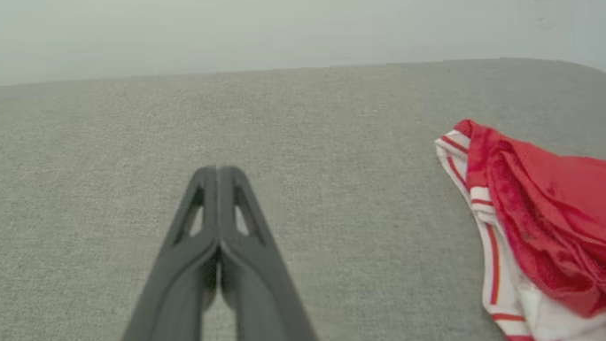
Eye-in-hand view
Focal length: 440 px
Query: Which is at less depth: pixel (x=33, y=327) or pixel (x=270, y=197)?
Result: Pixel (x=33, y=327)
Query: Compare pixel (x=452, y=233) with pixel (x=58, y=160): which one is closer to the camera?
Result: Pixel (x=452, y=233)
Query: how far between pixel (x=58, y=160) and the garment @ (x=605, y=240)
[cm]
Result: 37.6 cm
